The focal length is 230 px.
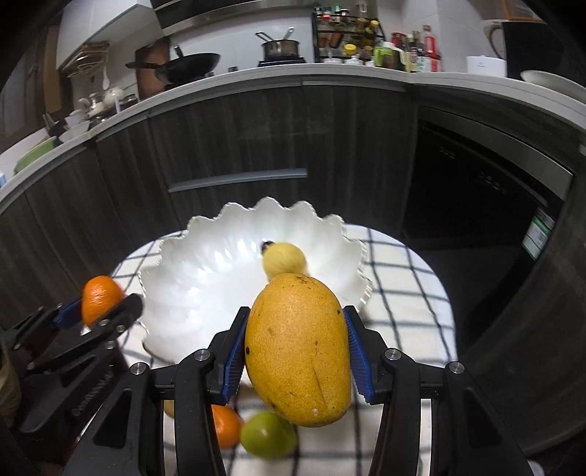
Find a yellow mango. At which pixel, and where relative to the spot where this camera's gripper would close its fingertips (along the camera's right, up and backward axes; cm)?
(297, 348), offset (-0.1, -0.1, 4.6)

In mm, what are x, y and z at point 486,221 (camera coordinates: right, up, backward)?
(430, 71, -373)

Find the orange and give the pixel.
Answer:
(101, 298)

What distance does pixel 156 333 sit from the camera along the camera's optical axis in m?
0.203

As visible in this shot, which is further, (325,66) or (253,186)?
(253,186)

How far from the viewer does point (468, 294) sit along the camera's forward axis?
454 mm

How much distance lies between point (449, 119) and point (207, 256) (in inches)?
26.46

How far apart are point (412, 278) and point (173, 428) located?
365 millimetres

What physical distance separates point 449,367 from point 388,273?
266mm

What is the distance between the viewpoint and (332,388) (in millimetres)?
77

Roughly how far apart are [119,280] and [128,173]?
0.719 metres

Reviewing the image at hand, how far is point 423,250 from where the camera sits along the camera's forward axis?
725 millimetres

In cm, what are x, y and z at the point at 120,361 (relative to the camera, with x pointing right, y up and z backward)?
(-8.7, -5.4, -7.7)

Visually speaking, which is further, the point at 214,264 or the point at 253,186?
the point at 253,186

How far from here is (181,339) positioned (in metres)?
0.228

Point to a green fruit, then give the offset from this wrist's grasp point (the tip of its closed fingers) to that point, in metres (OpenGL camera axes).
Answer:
(267,434), offset (-0.024, -0.106, -0.004)

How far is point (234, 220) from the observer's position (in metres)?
0.357

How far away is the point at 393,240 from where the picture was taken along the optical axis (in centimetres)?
37.1

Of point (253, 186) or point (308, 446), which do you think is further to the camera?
point (253, 186)

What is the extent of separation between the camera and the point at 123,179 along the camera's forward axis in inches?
30.39
